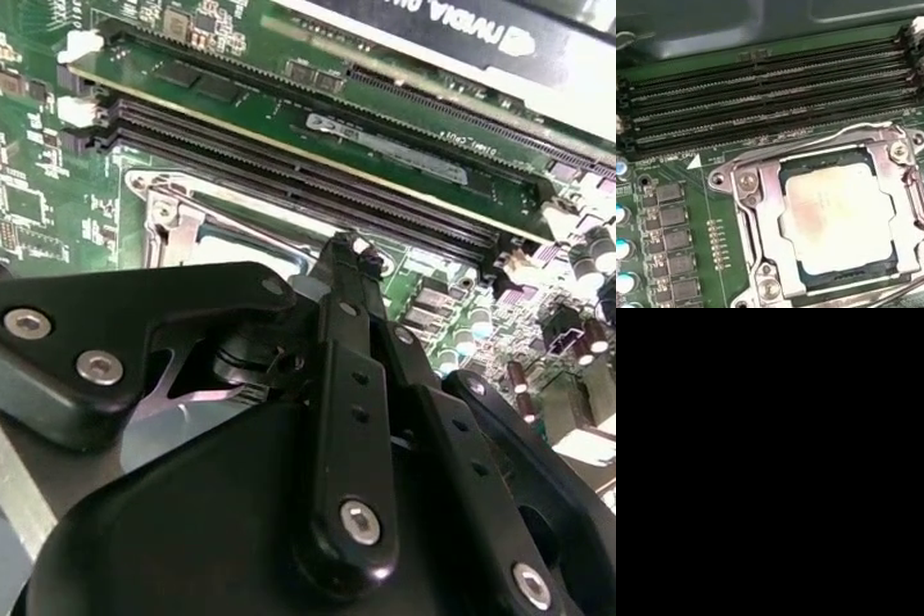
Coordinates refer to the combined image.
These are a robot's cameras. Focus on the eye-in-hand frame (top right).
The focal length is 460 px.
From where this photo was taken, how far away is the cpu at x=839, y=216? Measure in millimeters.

195 mm

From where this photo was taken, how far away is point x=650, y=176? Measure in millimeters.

205 mm

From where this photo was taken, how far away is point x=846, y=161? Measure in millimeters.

205 mm

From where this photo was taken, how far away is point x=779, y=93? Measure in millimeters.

218 mm

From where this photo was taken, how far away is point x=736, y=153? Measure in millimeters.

209 mm

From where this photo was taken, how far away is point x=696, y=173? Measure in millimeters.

207 mm

